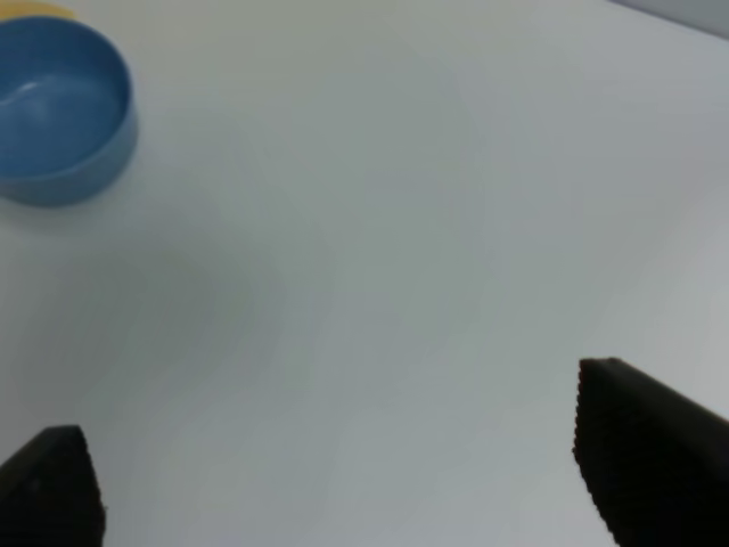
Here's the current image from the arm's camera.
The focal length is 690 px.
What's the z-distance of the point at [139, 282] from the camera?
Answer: 38.4 cm.
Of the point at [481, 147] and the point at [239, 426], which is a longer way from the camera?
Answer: The point at [481, 147].
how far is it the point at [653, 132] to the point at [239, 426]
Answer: 32.7 cm.
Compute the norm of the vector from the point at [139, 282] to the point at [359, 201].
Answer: 13.5 cm.
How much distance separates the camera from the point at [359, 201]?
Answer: 41.9 cm.
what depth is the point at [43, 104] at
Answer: 42.5 cm.
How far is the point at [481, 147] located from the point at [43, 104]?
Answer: 27.0 cm.
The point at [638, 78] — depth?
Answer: 48.2 cm.
